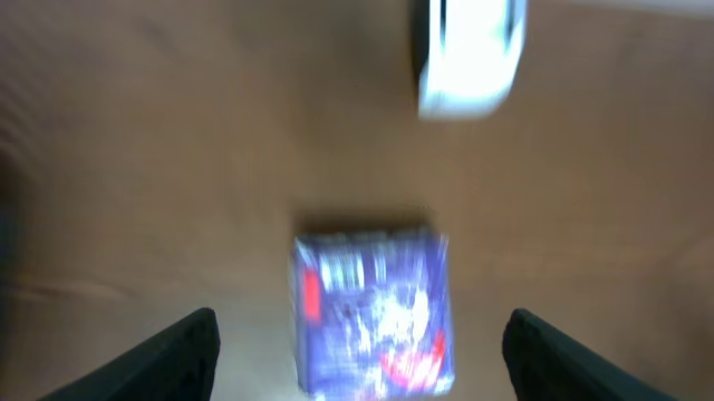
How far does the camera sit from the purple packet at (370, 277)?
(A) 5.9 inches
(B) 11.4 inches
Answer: B
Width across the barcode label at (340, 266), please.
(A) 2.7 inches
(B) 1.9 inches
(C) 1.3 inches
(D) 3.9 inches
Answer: C
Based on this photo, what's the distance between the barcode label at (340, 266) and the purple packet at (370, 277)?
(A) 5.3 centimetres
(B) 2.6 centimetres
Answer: B
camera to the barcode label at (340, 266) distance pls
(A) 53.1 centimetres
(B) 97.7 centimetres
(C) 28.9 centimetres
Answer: C
